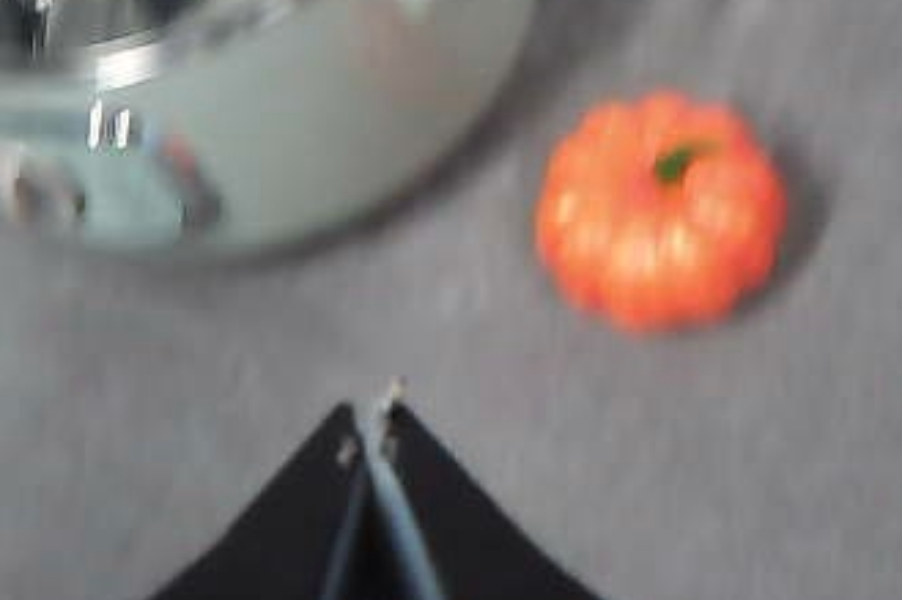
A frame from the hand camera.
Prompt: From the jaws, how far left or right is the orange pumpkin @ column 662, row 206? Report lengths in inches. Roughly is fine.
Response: Best guess: 4 inches to the right.

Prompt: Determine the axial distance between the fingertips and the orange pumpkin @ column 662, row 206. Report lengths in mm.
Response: 258 millimeters.

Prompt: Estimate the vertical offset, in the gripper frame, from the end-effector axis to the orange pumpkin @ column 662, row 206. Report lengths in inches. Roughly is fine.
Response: The gripper should go 3 inches down.

